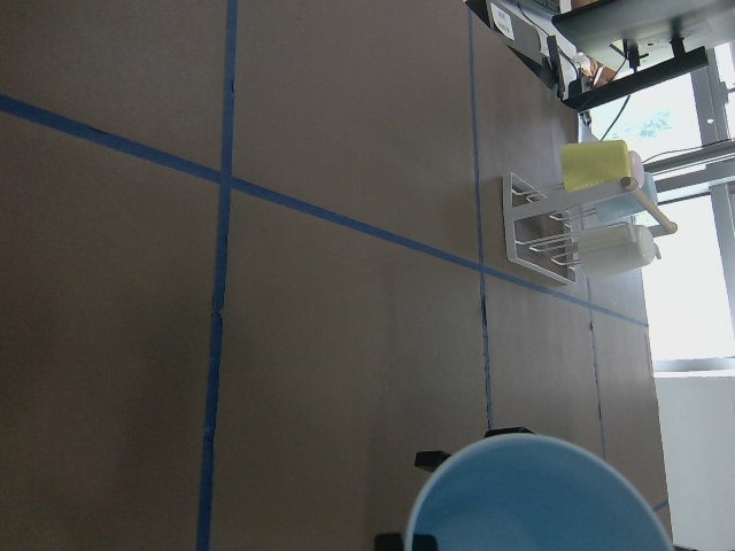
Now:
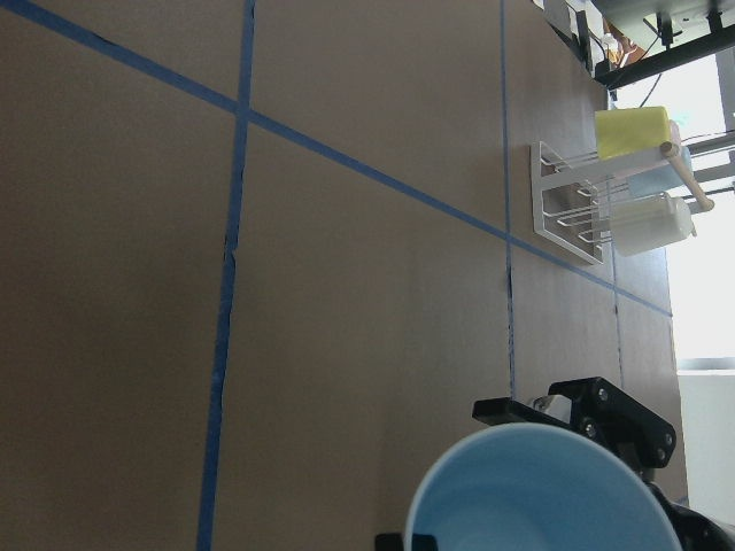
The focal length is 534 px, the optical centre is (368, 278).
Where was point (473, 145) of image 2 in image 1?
[445, 183]
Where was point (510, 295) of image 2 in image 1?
[485, 323]
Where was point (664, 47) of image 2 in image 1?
[631, 70]
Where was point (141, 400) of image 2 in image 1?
[140, 456]
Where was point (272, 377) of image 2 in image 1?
[259, 423]
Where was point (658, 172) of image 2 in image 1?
[622, 199]
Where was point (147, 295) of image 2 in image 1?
[143, 360]
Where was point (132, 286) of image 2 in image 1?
[129, 353]
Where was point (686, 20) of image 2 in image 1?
[650, 44]
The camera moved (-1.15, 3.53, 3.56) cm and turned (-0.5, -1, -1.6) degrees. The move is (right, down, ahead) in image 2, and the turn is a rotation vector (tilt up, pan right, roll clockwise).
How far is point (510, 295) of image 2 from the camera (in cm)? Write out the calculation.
In image 1: (485, 323)
Lens distortion: small
Without the rotation = (485, 323) rotated by (0.5, 1, 1.6) degrees = (493, 322)
Disparity in y = 322 - 295 = 27 px
Pixels from centre = 322 - 278 = 44 px
Depth = (focal length * move down - pixels from centre * move ahead) / disparity = (534 * 3.53 - 44 * 3.56) / 27 = (1885.02 - 156.64) / 27 = 1728.38 / 27 = 64.0 cm
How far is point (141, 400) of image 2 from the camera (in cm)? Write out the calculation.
In image 1: (140, 456)
Lens distortion: small
Without the rotation = (140, 456) rotated by (0.5, 1, 1.6) degrees = (147, 443)
Disparity in y = 443 - 400 = 43 px
Pixels from centre = 443 - 278 = 165 px
Depth = (focal length * move down - pixels from centre * move ahead) / disparity = (534 * 3.53 - 165 * 3.56) / 43 = (1885.02 - 587.4) / 43 = 1297.62 / 43 = 30.2 cm
